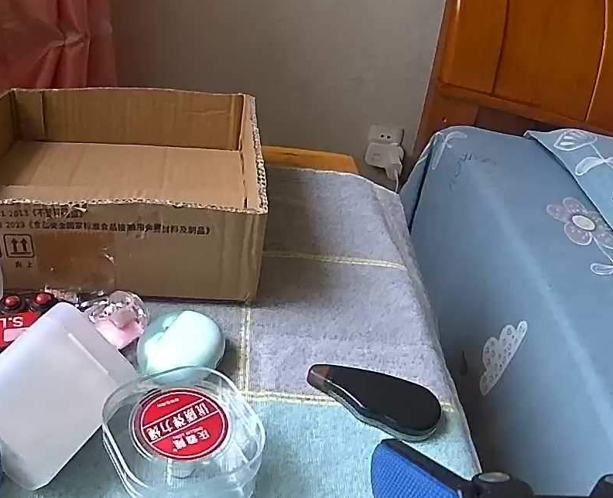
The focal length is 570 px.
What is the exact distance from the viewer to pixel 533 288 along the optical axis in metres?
0.735

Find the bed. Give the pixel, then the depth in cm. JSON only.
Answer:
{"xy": [556, 318], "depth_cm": 67.7}

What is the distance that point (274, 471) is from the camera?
295 mm

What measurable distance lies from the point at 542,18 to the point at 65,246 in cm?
108.6

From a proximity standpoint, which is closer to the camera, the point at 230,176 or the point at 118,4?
the point at 230,176

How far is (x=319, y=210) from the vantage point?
53.8cm

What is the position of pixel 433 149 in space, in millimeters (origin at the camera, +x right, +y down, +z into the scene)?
(266, -206, 1164)

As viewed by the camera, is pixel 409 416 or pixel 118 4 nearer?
pixel 409 416

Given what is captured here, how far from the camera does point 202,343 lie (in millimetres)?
337

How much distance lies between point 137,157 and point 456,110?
31.49 inches

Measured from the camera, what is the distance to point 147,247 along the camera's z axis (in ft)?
1.190

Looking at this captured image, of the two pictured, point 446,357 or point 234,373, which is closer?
point 234,373

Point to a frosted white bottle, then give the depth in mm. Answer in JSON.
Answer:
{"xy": [45, 395], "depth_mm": 252}

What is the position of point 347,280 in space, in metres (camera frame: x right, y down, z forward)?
(0.033, 0.024, 0.452)

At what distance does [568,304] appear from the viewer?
2.273ft

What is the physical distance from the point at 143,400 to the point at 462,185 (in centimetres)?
83.3

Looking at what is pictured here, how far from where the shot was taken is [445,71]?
1.107m

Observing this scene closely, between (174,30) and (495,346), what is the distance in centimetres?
91.0

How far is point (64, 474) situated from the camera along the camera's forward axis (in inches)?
10.41

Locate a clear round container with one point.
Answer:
(184, 457)

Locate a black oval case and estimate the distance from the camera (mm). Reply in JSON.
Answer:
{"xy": [378, 403], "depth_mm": 335}
